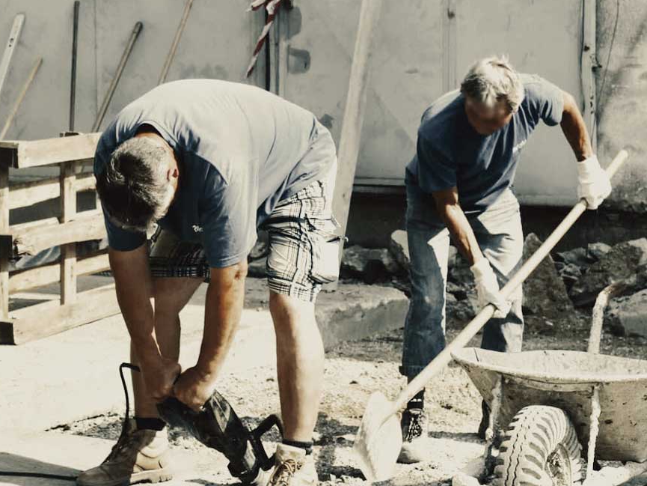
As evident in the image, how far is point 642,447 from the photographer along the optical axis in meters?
3.74

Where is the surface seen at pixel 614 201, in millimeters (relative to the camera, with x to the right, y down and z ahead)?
(1712, -242, 7448)

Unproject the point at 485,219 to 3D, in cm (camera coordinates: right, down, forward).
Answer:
(64, -9, 498)

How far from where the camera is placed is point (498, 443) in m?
3.56

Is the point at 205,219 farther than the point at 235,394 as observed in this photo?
No

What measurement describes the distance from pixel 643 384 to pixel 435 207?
4.97ft

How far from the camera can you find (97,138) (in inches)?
261

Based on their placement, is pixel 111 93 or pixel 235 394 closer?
pixel 235 394

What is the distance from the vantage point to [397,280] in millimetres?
7781

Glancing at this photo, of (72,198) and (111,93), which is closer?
(72,198)

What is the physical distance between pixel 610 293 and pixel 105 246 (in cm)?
371

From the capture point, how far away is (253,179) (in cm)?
382

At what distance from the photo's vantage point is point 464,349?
4128 mm

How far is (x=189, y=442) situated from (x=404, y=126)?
3.28m

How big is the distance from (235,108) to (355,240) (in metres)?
4.25

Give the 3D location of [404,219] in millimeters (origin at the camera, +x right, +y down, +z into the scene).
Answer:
(509, -151, 8019)

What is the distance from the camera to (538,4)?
24.4ft

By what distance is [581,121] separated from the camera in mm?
5020

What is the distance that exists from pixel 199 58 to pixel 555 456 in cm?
528

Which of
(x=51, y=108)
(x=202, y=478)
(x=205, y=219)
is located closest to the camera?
(x=205, y=219)

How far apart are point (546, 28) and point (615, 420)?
13.7ft

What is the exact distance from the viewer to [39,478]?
177 inches

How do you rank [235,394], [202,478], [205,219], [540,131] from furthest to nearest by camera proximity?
[540,131], [235,394], [202,478], [205,219]
